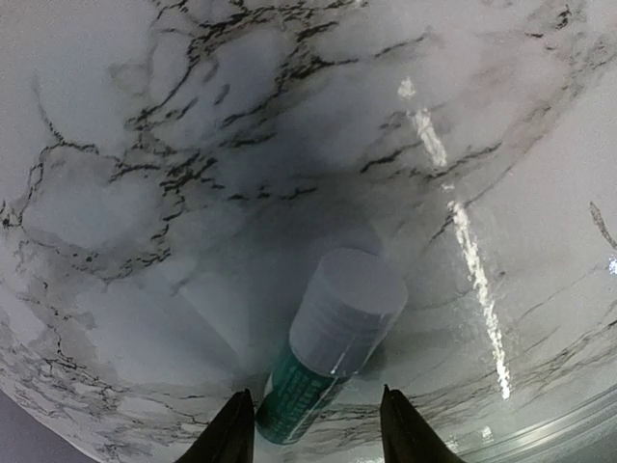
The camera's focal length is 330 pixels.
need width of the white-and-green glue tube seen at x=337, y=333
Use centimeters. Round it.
2 centimeters
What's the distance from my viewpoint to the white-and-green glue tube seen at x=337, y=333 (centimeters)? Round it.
6 centimeters
